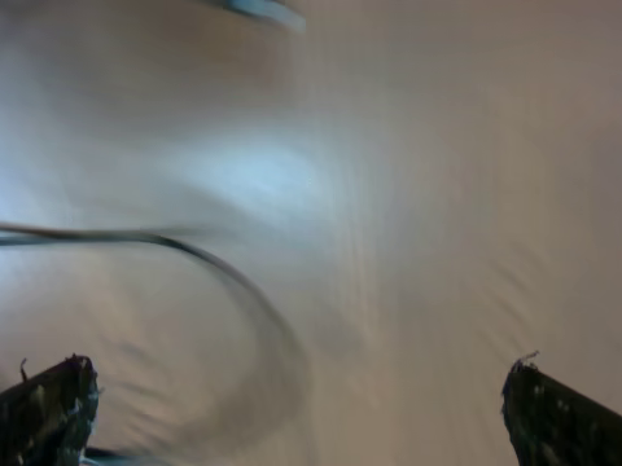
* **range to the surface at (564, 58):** 24.6 centimeters
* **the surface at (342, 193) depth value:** 24.7 centimeters
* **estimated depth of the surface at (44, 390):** 7.5 centimeters
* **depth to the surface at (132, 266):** 23.4 centimeters
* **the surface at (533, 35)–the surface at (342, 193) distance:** 13.8 centimeters
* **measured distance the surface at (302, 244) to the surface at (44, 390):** 18.6 centimeters
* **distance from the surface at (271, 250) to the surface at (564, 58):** 20.6 centimeters
